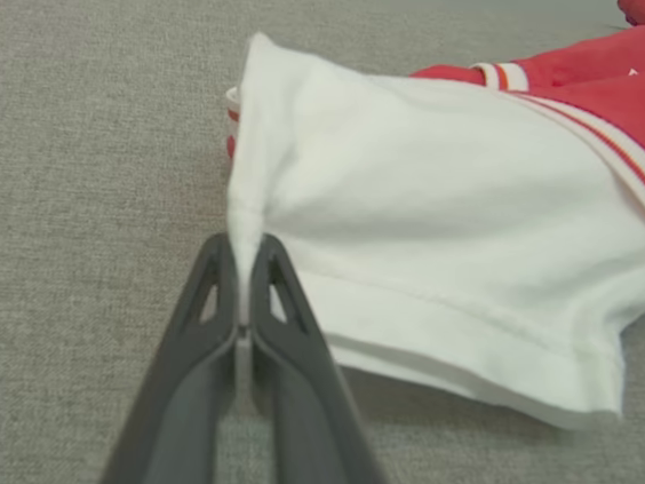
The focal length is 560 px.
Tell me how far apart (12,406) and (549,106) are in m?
0.161

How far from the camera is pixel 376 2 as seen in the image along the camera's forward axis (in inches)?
12.86

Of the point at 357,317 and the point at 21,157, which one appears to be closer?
the point at 357,317

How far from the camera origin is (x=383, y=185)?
0.125m

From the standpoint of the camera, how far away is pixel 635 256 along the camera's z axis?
160mm

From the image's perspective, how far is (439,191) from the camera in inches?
5.19

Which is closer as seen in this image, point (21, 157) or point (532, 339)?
point (532, 339)

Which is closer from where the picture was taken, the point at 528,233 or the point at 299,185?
the point at 299,185

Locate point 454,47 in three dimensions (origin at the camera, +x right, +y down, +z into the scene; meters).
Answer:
(0.067, -0.100, 0.299)

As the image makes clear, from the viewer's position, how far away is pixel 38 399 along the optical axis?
0.122m

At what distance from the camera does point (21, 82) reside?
0.192m

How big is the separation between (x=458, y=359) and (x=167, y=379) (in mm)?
74

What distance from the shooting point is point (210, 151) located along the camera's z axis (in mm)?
191

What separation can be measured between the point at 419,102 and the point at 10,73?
15.3cm

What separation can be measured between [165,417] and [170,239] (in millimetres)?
103

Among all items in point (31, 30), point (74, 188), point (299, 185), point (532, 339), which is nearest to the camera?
point (299, 185)

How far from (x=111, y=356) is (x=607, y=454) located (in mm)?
129

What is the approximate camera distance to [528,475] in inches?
5.79

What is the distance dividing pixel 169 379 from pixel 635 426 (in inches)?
5.65

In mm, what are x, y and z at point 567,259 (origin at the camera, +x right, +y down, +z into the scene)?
(59, 4, 148)

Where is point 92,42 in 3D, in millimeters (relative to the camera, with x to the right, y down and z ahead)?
(-96, -84, 221)

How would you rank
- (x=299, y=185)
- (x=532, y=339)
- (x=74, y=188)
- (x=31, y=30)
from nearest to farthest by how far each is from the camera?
(x=299, y=185)
(x=532, y=339)
(x=74, y=188)
(x=31, y=30)

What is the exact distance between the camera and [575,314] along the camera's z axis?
14.8 cm
